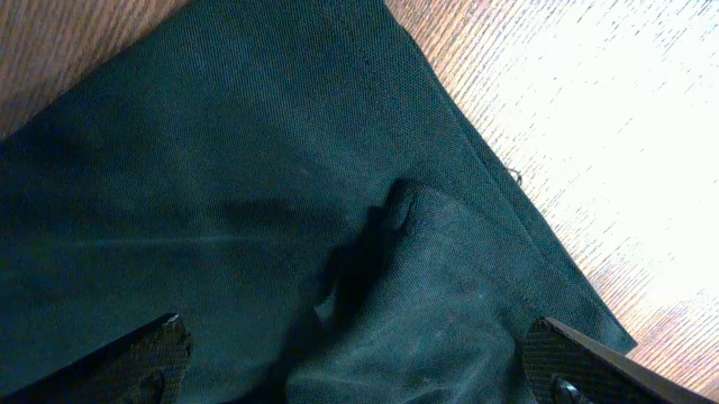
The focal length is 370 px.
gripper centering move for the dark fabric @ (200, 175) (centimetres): left by 7, up by 2
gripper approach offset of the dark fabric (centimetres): 8
